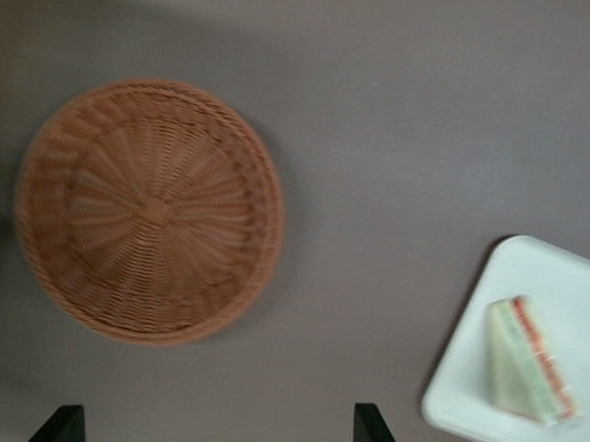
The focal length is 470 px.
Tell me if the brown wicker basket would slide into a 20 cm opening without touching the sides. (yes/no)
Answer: no
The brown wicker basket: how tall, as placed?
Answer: approx. 5.4 cm
